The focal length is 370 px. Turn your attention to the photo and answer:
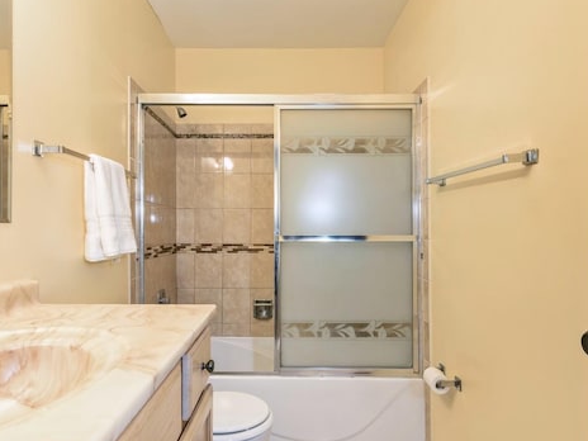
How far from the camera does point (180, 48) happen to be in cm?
277

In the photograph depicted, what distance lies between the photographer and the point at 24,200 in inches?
42.4

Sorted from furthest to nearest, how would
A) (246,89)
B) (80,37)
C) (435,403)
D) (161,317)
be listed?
(246,89) > (435,403) > (80,37) > (161,317)

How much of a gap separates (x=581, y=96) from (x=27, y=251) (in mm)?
1558

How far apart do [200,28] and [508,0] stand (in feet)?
6.25

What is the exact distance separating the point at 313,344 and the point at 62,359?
1.49 metres

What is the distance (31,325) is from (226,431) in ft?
2.47

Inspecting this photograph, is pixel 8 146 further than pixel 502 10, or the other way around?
pixel 502 10

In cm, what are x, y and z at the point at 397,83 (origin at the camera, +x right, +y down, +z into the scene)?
(65, -87, 243)

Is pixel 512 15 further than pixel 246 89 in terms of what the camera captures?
No

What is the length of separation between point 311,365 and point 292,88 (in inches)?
77.0

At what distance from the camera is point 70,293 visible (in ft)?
4.29

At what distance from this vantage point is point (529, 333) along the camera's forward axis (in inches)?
44.0

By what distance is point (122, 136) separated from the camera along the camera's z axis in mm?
1872

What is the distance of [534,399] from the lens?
109 cm

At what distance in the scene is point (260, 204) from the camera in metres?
2.93

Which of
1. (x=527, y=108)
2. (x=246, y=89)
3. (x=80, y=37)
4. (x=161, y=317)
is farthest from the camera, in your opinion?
(x=246, y=89)

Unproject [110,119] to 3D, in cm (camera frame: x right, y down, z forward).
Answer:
(-86, -47, 171)

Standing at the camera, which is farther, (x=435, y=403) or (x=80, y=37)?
(x=435, y=403)

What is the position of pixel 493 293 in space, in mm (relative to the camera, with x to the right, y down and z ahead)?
(683, 253, 1306)

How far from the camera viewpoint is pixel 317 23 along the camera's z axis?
8.12 ft

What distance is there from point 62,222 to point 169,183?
146cm

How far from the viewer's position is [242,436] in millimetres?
1260
